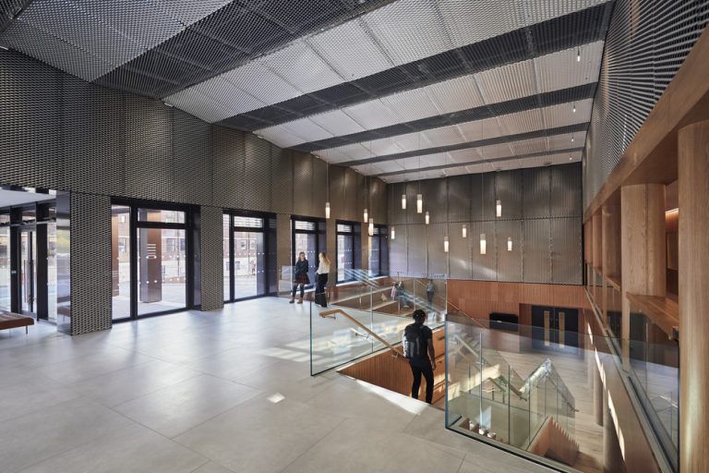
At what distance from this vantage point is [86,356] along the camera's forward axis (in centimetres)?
522

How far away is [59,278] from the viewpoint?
6.58 meters

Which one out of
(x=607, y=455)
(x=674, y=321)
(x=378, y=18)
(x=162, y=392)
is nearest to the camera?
(x=674, y=321)

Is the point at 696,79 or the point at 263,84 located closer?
the point at 696,79

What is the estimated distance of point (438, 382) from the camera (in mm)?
7910

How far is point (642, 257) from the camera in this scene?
3.82 meters

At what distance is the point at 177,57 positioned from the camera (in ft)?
18.2

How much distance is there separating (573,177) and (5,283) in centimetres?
1672

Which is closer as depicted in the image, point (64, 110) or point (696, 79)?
point (696, 79)

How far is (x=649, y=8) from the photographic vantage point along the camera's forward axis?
2816 millimetres

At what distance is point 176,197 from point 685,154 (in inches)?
328

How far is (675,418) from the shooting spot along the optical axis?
2.17 meters

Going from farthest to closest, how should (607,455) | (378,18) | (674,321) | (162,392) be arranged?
(378,18), (162,392), (607,455), (674,321)

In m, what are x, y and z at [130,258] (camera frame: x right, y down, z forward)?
(-4.66, 0.45, 7.48)

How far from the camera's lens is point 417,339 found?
15.7ft

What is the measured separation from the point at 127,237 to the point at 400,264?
10.7 m

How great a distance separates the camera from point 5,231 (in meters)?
8.59

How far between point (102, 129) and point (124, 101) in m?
0.74

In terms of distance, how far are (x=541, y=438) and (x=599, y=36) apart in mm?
5170

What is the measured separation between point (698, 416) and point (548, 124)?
8.20 m

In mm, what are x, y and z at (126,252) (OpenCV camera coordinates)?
(-4753, 336, 7465)

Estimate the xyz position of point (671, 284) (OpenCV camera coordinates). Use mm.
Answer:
(4336, 650, 4906)
